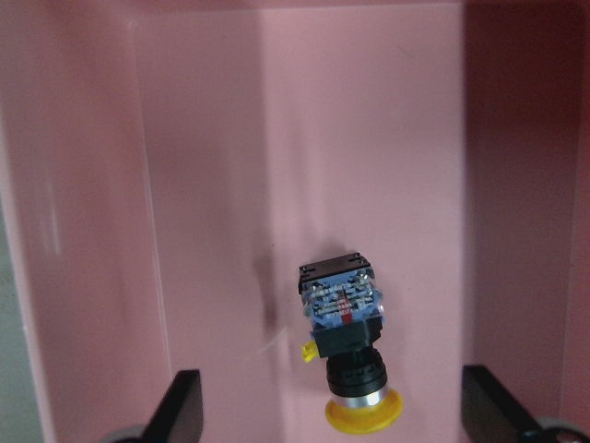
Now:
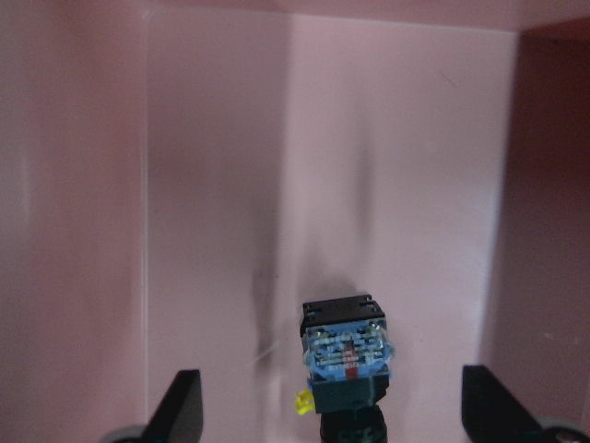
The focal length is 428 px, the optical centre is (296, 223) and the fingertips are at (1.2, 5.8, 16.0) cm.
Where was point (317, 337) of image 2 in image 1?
[313, 290]
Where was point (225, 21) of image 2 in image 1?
[199, 23]
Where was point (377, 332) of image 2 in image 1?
[365, 281]
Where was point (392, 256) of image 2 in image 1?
[374, 215]
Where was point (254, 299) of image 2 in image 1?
[257, 272]
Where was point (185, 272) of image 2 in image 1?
[192, 255]
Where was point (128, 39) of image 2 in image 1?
[118, 48]
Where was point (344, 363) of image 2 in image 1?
[339, 310]
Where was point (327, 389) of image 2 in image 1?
[327, 335]
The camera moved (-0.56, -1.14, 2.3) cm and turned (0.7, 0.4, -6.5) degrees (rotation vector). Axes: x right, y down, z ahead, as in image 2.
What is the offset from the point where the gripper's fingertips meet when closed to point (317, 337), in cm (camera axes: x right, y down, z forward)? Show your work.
Same point in image 1: (313, 290)
Lens distortion: small
Corrected for the turn = (313, 290) rotated by (-0.7, -0.4, 6.5) degrees = (302, 297)
Parallax in y = 297 − 337 = -40 px
Pixels from centre = 297 − 223 = 74 px
Depth = (focal length × move down − pixels from centre × move ahead) ÷ parallax = (428 × (-1.14) − 74 × 2.3) ÷ (-40) = (-487.92 − 170.2) ÷ (-40) = -658.12 ÷ (-40) = 16.5 cm
Right of the camera = (x − centre x) × depth ÷ focal length = (317 − 296) × 16.5 ÷ 428 = 0.8 cm
Down from the camera = (y − centre y) × depth ÷ focal length = (337 − 223) × 16.5 ÷ 428 = 4.4 cm
From the fingertips = (right, down, depth) − fingertips = (0.8, 4.4, 16.5) − (1.2, 5.8, 16.0) = (-0.4, -1.4, 0.5) cm
Between the fingers? maybe
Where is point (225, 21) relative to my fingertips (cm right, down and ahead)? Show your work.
Same point in image 1: (199, 23)
Lens distortion: small
Corrected for the turn = (199, 23) rotated by (-0.7, -0.4, 6.5) degrees = (219, 19)
Parallax in x = 219 − 225 = -6 px, too small to triangulate
Estimated depth ≈ 17.4 cm
Right of the camera = (x − centre x) × depth ÷ focal length = (225 − 296) × 17.4 ÷ 428 = -2.9 cm
Down from the camera = (y − centre y) × depth ÷ focal length = (21 − 223) × 17.4 ÷ 428 = -8.2 cm
From the fingertips = (right, down, depth) − fingertips = (-2.9, -8.2, 17.4) − (1.2, 5.8, 16.0) = (-4.1, -14.0, 1.4) cm
Between the fingers? no
